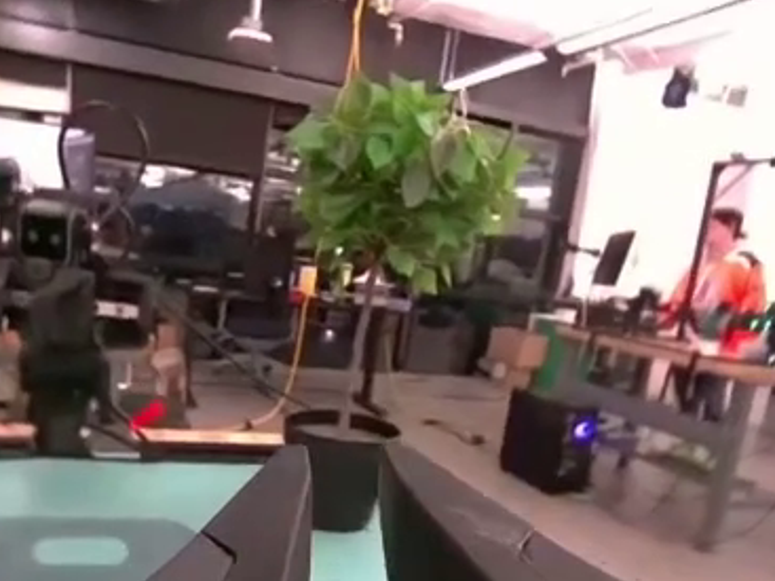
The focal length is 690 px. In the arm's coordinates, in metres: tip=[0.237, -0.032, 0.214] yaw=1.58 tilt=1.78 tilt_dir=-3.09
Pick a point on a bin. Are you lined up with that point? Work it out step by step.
Bin: pixel (55, 571)
Going straight down, the gripper lands: below the picture
Error right in the picture: about -0.135 m
Error up in the picture: about 0.305 m
Picture right, in the arm's axes = (cos(yaw), sin(yaw)) = (cos(1.58), sin(1.58)) = (-0.009, 1.000)
Picture up, in the arm's axes = (-sin(yaw), cos(yaw)) = (-1.000, -0.009)
Move = error right * picture right + error up * picture up = -0.135 * (-0.009, 1.000) + 0.305 * (-1.000, -0.009) = (-0.304, -0.138) m
Target = tip + move = (0.237, -0.032) + (-0.304, -0.138) = (-0.067, -0.170) m
Distance to move = sqrt((-0.304)^2 + (-0.138)^2) = 0.334 m
Lined up (within 0.02 m)? 0.334 >= 0.02, so no
